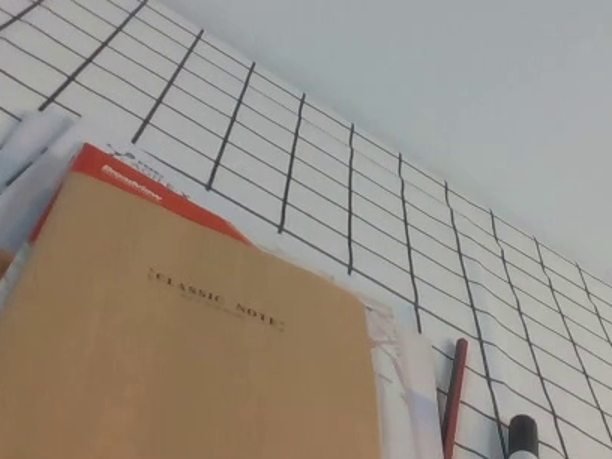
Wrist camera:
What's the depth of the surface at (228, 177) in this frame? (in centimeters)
54.7 cm
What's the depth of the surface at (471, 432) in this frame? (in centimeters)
46.1 cm
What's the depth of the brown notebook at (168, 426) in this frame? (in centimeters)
28.4 cm
